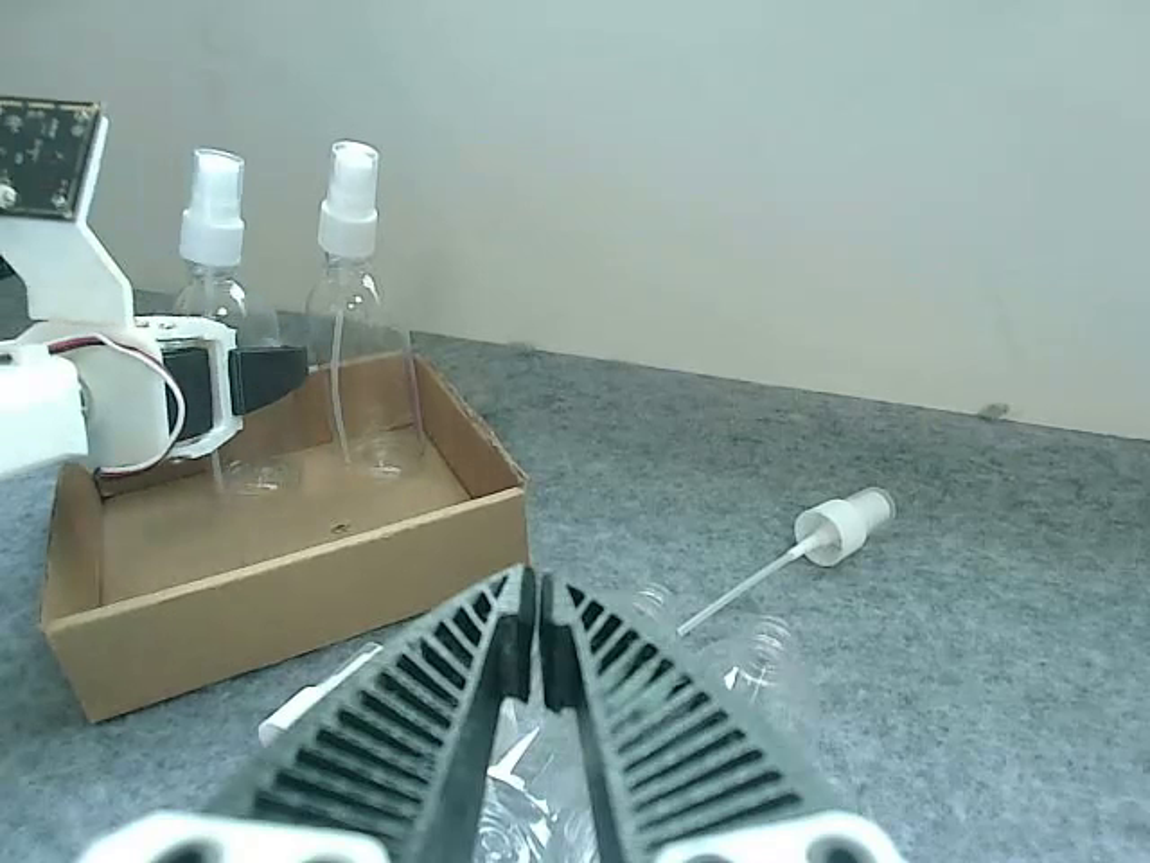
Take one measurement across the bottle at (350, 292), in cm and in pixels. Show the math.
Real size: about 13.7 cm
Opposite edges: (330, 176), (382, 477)
Size in the image = sqrt((382 - 330)^2 + (477 - 176)^2) = 305 px
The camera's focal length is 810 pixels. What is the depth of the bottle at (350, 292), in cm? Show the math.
Distance from the camera = focal length * real size / size in the image = 810 * 13.7 / 305 = 36.4 cm
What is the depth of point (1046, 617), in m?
0.289
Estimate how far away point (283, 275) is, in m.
0.557
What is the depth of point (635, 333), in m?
0.472
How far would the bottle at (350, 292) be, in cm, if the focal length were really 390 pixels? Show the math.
Distance from the camera = focal length * real size / size in the image = 390 * 13.7 / 305 = 17.5 cm
